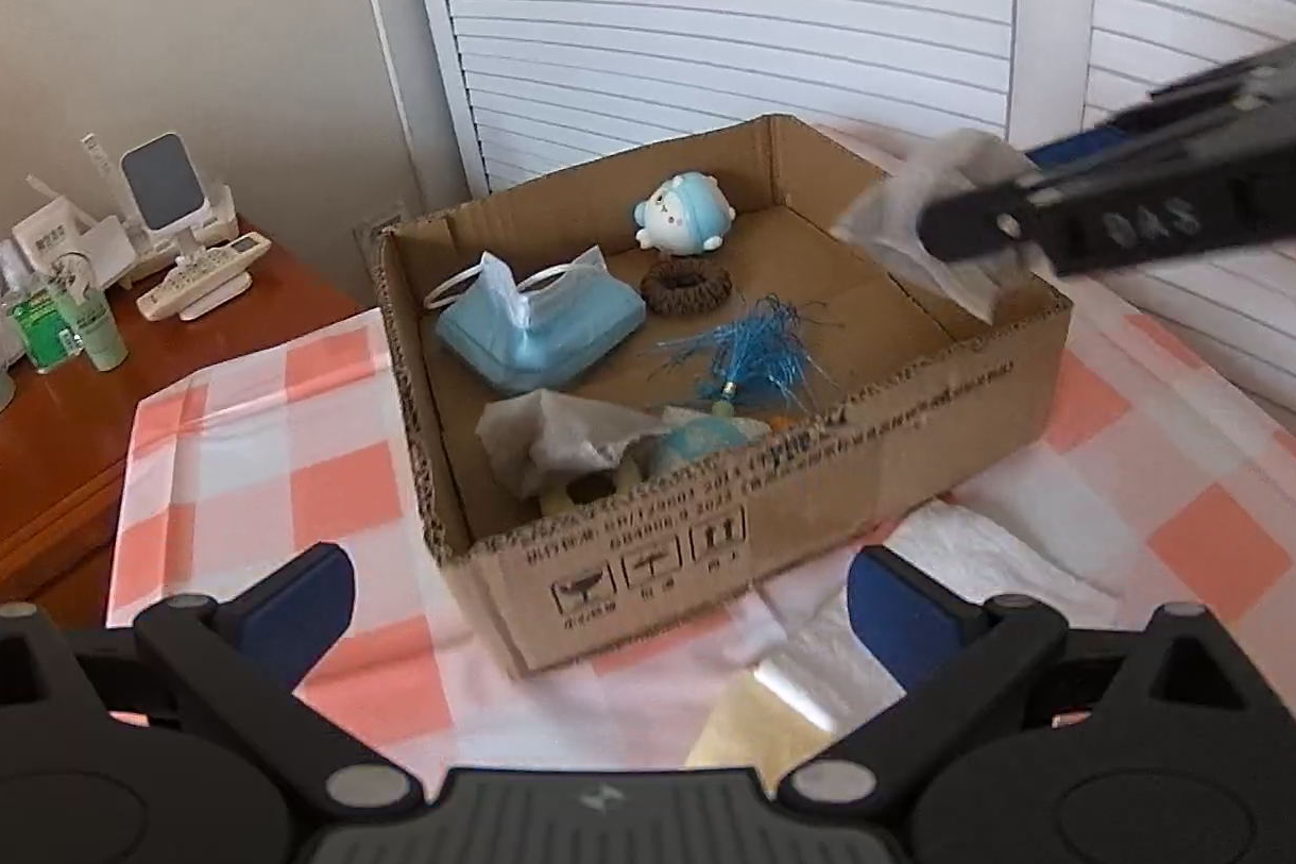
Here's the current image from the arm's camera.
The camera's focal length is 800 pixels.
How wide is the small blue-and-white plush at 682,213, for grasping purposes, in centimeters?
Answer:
Somewhere near 5.6 centimeters.
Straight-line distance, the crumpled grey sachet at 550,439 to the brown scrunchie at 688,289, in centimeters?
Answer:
Just about 14.6 centimeters.
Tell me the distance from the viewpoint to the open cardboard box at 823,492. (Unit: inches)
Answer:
It's 10.5 inches away.
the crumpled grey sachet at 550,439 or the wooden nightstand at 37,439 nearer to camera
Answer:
Looks like the crumpled grey sachet.
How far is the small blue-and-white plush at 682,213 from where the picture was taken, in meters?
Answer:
The camera is 0.428 meters from the small blue-and-white plush at 682,213.
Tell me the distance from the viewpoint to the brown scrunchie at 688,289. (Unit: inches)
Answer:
Around 15.9 inches.
